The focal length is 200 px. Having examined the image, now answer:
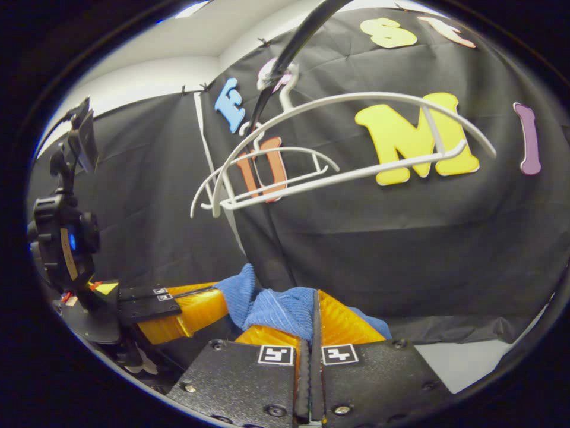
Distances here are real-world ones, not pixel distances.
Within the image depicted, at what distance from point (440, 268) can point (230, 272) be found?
107.8 cm

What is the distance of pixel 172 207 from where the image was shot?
3.068ft

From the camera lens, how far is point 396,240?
0.571 metres

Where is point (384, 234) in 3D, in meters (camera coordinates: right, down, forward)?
(0.347, 0.081, 0.593)

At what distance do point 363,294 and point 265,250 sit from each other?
1.897 ft

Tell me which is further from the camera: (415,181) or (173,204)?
(173,204)

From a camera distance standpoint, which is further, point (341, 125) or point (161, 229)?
point (161, 229)

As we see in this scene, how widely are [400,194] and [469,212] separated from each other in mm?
258

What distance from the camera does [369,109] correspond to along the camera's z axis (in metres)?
0.489

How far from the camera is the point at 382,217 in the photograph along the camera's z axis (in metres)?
0.583

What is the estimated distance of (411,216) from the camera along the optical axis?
516 millimetres

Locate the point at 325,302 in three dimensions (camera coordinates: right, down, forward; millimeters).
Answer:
(27, 70, 115)

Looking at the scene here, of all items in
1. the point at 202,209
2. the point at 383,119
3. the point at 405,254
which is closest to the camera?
the point at 383,119

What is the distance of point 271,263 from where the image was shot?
3.438ft

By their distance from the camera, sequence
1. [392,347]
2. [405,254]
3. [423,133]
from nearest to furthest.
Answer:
[392,347], [423,133], [405,254]

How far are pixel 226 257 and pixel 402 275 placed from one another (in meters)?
0.927

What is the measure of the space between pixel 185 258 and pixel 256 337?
1.071 m

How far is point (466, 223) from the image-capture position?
0.395m

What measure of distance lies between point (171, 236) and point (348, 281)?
0.968m

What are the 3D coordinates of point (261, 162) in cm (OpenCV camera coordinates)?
(-11.6, -27.7, 86.8)

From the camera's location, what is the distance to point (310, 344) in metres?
0.074

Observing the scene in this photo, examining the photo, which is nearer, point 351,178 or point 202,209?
point 351,178

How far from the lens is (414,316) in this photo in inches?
23.69
